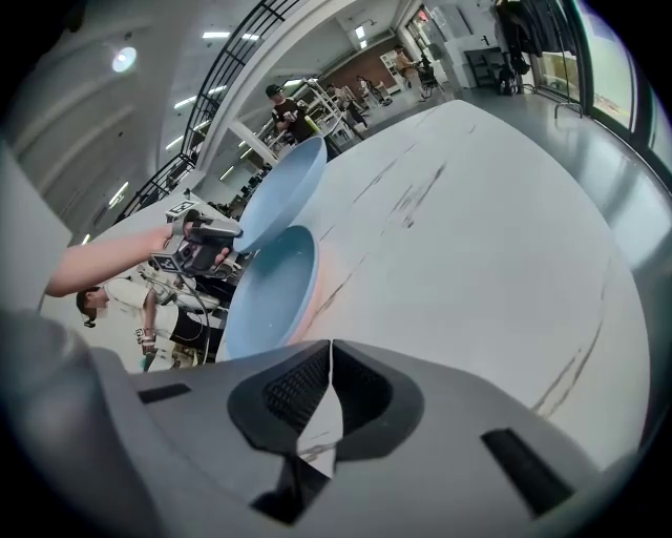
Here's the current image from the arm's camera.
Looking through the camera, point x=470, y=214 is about 13.5 centimeters away.
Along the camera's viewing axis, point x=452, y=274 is 12.6 centimeters out.
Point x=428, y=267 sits 14.4 centimeters from the camera.
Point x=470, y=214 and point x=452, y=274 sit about 7.4 centimeters from each other.
